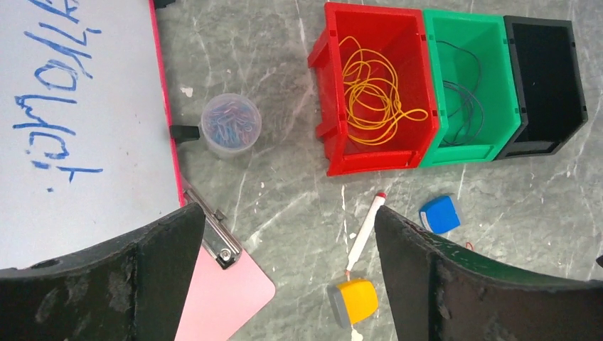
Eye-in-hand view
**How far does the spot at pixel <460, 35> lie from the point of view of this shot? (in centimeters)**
40.0 cm

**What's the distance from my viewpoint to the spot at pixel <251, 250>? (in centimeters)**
34.9 cm

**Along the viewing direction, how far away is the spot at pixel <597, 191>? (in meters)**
0.513 m

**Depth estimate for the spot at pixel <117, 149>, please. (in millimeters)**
253 mm

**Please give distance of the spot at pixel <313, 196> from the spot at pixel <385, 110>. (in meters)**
0.152 m

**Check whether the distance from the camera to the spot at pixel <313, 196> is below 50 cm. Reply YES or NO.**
YES

